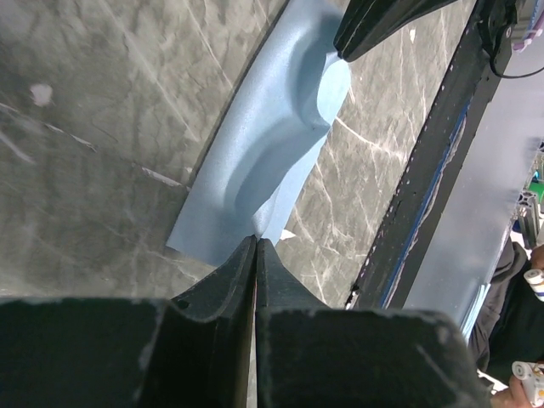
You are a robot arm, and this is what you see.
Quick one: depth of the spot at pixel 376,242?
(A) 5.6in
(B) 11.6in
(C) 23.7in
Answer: B
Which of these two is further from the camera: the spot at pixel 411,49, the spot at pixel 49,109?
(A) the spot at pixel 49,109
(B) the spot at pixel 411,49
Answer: B
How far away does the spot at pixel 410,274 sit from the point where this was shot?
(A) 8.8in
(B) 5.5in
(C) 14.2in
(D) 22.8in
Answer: C
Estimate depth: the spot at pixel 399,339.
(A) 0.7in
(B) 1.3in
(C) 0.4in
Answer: B
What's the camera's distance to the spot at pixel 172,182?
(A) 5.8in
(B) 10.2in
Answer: A
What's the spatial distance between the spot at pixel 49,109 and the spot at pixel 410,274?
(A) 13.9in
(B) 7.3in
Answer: A
